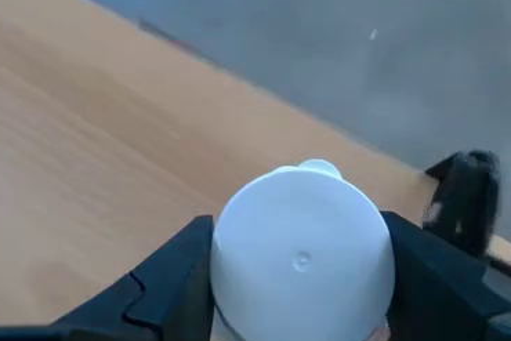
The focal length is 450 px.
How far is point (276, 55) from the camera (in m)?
1.385
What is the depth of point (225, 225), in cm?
9.3
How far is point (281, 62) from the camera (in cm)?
137.8
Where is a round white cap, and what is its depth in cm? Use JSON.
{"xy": [303, 250], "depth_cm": 9.1}
